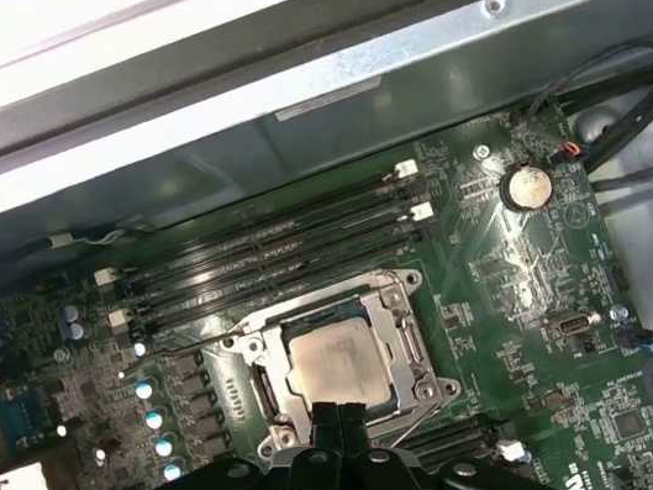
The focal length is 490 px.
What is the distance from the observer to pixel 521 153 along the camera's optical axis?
23.8 cm

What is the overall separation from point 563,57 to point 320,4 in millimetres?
132

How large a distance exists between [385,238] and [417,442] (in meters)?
0.097

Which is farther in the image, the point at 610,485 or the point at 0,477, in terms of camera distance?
the point at 610,485

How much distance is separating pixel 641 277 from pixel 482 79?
152mm

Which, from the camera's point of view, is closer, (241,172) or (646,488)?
(241,172)

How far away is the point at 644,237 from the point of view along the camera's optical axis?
9.90 inches

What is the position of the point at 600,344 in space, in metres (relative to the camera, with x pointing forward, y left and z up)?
(0.238, -0.131, -0.048)

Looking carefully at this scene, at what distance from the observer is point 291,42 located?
0.089 metres

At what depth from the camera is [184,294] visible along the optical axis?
23.7cm

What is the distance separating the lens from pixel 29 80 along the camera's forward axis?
0.263 metres

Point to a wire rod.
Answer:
(206, 343)

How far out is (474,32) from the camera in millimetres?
90

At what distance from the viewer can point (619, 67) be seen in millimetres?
238

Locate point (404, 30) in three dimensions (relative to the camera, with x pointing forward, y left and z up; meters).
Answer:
(0.089, -0.014, 0.039)

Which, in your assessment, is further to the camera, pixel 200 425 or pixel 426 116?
pixel 200 425

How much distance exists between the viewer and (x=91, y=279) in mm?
238

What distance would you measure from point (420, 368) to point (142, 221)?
14.6cm
